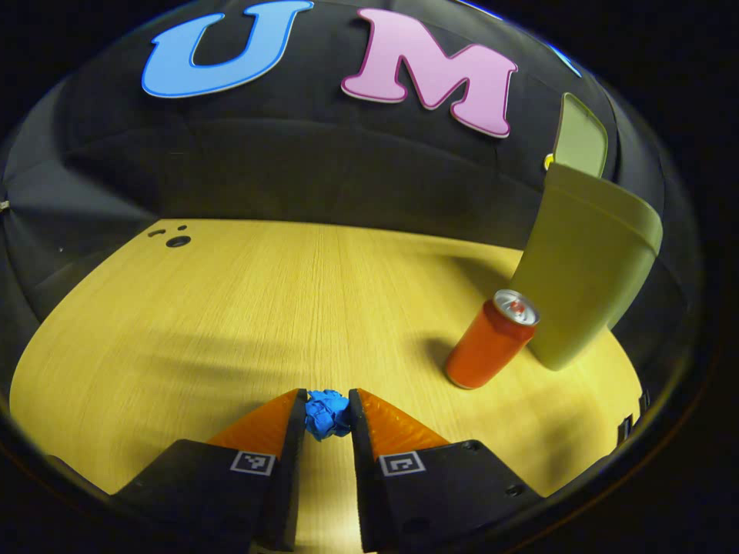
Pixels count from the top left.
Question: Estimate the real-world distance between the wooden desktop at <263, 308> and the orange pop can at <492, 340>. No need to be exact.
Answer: 0.27m

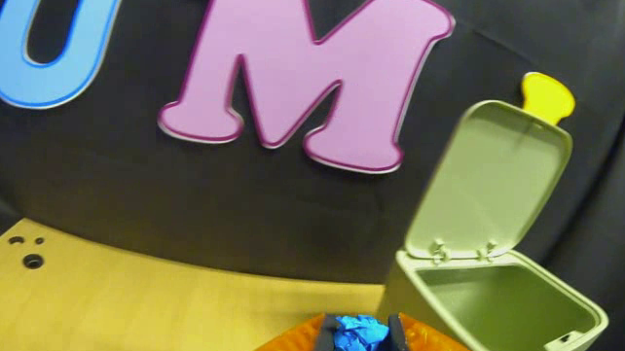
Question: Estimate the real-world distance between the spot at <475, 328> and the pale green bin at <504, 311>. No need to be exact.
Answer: 0.07m

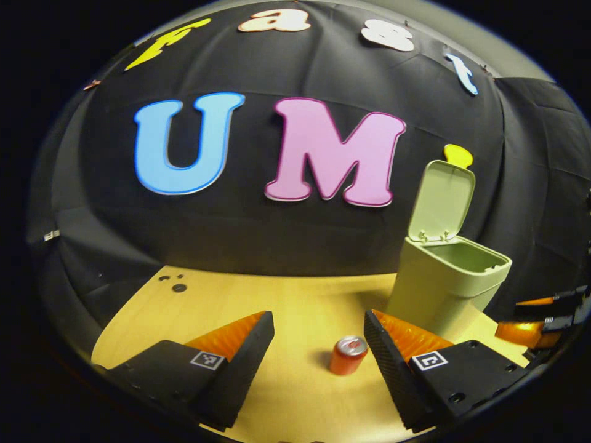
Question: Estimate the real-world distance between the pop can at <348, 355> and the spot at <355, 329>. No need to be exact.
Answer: 0.20m

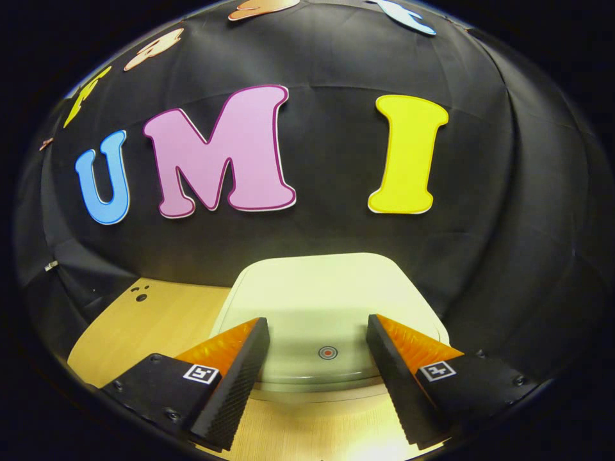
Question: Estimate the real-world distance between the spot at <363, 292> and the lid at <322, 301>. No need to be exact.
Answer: 0.05m

